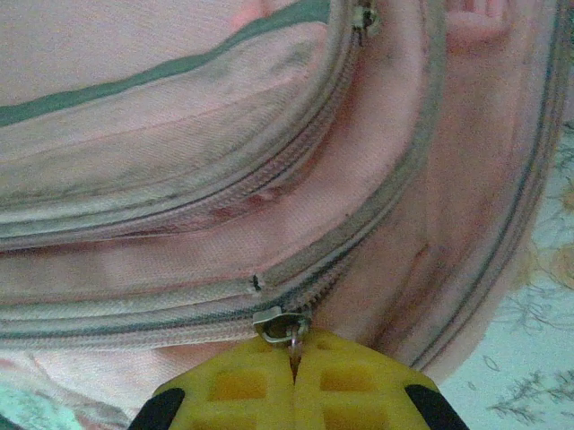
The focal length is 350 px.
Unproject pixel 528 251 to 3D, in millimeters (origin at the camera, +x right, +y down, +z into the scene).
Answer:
(136, 21, 197)

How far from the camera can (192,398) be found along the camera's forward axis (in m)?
0.060

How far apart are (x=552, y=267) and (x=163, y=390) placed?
214 mm

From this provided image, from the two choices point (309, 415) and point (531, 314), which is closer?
point (309, 415)

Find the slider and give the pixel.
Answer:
(279,320)

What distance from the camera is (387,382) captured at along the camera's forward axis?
6.4cm

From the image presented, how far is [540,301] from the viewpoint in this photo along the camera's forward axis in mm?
195

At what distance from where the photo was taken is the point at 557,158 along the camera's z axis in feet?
0.643

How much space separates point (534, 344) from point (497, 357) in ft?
0.070

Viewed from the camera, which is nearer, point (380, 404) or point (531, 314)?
point (380, 404)

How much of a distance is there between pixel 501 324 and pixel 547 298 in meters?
0.028

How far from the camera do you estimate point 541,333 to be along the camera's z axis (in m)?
0.194

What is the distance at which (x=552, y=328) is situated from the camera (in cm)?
19.3

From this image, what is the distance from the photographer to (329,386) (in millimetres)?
71

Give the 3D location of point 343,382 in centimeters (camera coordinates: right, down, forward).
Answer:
(1.1, 3.5, 7.2)

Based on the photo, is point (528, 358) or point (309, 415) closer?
point (309, 415)

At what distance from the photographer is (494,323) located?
20.2 cm
